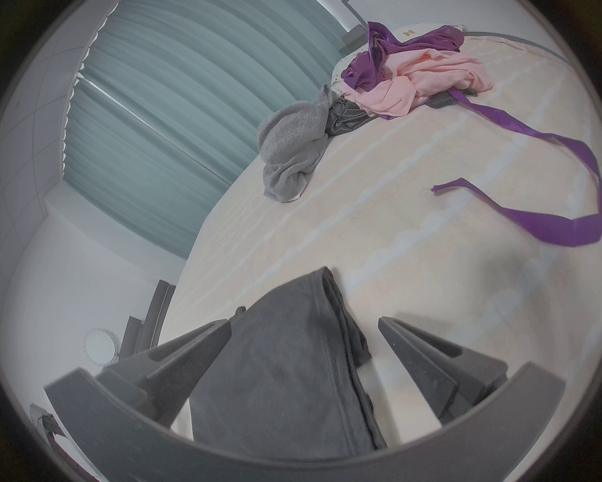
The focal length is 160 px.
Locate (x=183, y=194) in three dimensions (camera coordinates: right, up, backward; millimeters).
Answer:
(-1285, 513, -1516)

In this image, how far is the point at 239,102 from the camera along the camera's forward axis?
100.2cm

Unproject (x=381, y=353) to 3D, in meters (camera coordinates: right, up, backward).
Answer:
(0.054, -0.075, -0.090)

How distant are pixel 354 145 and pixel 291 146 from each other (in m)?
0.11

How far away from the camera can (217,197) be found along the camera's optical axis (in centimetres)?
159.6

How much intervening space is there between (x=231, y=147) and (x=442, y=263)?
161.7 cm

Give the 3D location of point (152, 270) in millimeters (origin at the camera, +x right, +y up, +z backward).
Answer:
(-2099, -412, -1778)

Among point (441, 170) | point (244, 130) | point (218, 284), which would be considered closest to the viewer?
point (441, 170)

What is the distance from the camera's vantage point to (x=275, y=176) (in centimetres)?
25.9

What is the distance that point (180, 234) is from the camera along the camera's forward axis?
1.91 m

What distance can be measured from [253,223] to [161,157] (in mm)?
1687

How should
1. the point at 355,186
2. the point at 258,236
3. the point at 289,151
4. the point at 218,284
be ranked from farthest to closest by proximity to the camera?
the point at 218,284, the point at 258,236, the point at 289,151, the point at 355,186

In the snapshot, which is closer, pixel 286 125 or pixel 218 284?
pixel 286 125

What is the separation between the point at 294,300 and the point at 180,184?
1.92 m

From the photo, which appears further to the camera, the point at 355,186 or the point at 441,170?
the point at 355,186

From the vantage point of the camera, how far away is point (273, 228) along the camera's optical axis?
0.28m

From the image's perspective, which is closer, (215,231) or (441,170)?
(441,170)

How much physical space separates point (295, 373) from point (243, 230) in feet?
1.15

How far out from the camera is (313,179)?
0.911 feet

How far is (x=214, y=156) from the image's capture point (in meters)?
1.29

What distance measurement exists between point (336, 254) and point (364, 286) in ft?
0.15

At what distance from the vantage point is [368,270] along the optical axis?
12.9 centimetres

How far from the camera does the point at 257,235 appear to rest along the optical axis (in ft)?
1.04
